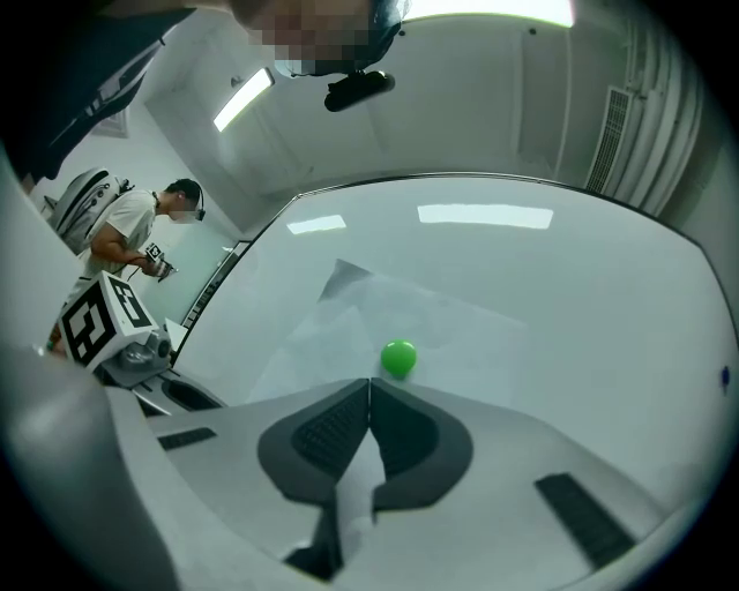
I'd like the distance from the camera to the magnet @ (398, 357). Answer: about 14 cm
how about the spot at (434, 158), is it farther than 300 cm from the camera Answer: no
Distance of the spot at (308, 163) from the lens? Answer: about 194 cm
